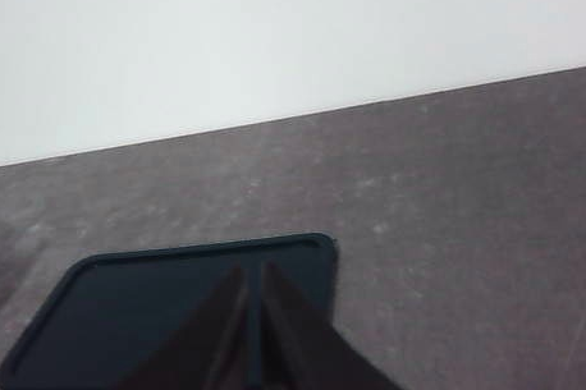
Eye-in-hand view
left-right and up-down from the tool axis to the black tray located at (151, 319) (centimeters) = left: 8, down: 24
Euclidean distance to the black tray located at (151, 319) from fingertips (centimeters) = 38
